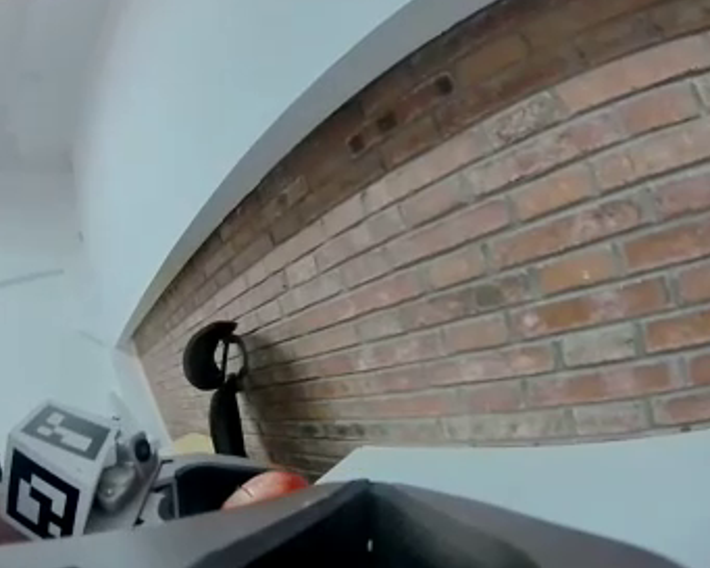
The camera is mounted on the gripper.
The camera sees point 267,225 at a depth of 788 millimeters.
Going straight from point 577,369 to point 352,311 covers 429 millimeters.
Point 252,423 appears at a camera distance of 1013 millimeters.
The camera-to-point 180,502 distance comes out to 193 millimeters.
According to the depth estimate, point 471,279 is 482 millimeters from the camera.
